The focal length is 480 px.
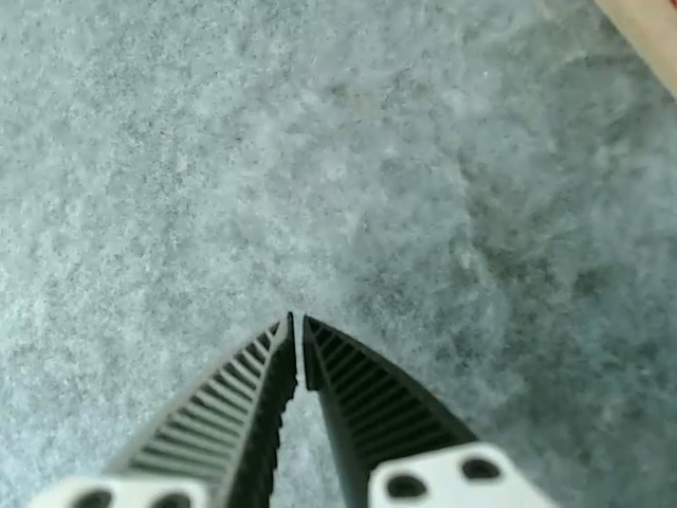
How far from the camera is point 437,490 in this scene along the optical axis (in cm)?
6.8

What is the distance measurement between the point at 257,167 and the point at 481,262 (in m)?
0.080

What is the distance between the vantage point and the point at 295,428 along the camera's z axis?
0.480 feet

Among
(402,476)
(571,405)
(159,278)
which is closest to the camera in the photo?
(402,476)

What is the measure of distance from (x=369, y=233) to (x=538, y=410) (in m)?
0.067

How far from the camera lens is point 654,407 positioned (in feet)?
0.397

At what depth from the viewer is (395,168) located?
0.484ft

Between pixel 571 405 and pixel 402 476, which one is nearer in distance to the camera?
pixel 402 476

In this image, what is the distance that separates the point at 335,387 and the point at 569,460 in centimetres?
7.1

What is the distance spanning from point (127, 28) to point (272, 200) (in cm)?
10.6

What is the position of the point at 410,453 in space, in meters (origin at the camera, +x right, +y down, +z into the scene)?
(0.014, 0.035, 0.082)

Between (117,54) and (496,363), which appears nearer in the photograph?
(496,363)

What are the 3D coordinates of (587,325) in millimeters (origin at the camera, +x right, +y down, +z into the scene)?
(68, 20, 127)

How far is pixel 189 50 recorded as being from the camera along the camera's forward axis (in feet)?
0.613

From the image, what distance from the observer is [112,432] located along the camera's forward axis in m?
0.174

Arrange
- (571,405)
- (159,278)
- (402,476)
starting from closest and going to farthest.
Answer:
1. (402,476)
2. (571,405)
3. (159,278)

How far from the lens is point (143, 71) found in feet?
0.634

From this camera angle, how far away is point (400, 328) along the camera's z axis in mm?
142

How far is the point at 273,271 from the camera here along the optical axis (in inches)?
6.19

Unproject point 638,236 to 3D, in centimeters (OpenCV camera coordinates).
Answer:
(8.0, -0.4, 12.5)

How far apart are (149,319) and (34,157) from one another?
98mm

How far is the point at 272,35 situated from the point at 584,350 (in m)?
0.144

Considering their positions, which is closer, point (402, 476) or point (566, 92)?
point (402, 476)
